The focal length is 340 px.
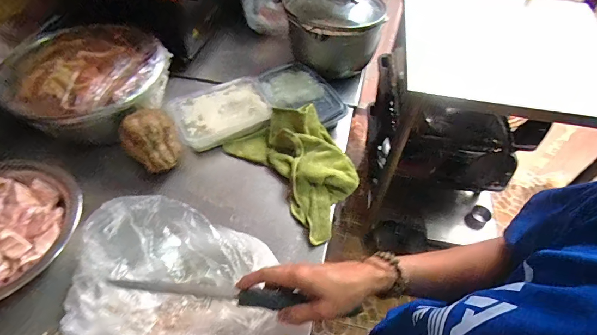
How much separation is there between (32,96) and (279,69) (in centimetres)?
46.1

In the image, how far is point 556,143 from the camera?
5.286ft

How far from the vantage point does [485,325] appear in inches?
9.06

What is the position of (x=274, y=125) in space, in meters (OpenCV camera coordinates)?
(-0.046, -0.082, 0.672)

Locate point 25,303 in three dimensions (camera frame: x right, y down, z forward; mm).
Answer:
(-405, 202, 510)

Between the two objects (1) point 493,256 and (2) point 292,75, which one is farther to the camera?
(2) point 292,75

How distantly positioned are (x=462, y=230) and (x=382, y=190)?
14.24 inches

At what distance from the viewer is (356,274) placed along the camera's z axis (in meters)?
0.366

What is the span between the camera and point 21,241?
1.602 ft

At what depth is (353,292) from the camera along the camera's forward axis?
0.357 m

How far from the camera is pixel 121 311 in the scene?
1.540 feet

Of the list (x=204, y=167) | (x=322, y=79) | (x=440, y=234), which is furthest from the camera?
(x=440, y=234)

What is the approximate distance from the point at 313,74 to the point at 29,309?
64.9cm

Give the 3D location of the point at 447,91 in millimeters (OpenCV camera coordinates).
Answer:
(802, -412, 1853)

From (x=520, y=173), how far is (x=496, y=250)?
1.542 metres

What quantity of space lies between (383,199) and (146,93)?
1126 mm

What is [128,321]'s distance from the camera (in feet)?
1.490

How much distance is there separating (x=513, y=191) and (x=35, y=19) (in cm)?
187.6

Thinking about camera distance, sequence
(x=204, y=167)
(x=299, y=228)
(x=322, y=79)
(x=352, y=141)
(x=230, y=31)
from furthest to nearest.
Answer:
1. (x=352, y=141)
2. (x=230, y=31)
3. (x=322, y=79)
4. (x=204, y=167)
5. (x=299, y=228)

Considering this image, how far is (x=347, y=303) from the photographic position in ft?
1.169

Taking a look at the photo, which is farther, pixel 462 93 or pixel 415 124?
pixel 462 93

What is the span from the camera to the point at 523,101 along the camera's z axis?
1.701 m
